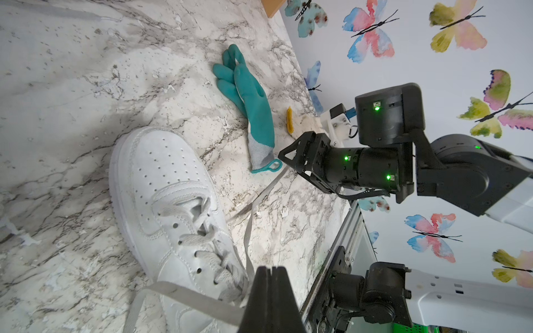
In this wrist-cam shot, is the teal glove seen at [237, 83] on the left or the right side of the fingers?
left
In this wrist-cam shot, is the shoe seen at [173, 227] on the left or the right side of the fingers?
left
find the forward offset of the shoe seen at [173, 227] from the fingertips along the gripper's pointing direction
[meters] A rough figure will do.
about 0.05 m
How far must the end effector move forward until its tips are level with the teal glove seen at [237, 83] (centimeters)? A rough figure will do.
about 26 cm
